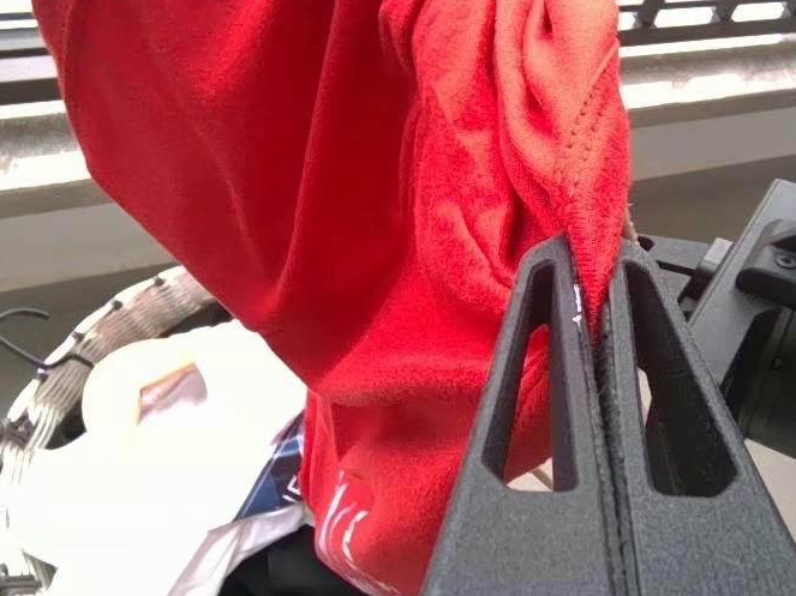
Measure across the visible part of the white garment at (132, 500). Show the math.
True span: about 17.1 cm
Edges: (68, 444), (222, 580)
Span in pixels = sqrt((222 - 68)^2 + (580 - 444)^2) = 205 px
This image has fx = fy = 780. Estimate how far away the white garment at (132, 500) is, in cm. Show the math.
Distance = focal length * true span / span in pixels = 780 * 17.1 / 205 = 65.1 cm
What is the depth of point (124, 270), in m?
0.97
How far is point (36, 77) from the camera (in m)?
0.77
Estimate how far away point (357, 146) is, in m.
0.21
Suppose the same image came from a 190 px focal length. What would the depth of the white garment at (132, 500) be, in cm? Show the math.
Distance = focal length * true span / span in pixels = 190 * 17.1 / 205 = 15.8 cm
